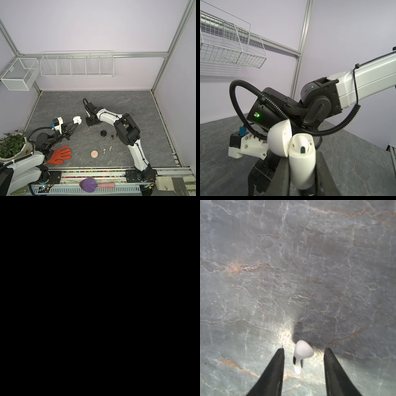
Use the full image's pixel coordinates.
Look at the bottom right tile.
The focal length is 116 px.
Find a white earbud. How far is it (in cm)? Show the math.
Position in the image: (303, 351)
Endpoints: (293, 365), (308, 343)
Size in pixels = √((308 - 293)² + (365 - 343)²) = 27 px
True size ≈ 2.3 cm
Distance = focal length × true size / size in pixels = 116 × 2.3 / 27 = 9.9 cm
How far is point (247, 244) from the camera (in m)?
0.11
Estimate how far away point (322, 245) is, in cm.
9.4
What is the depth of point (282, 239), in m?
0.10
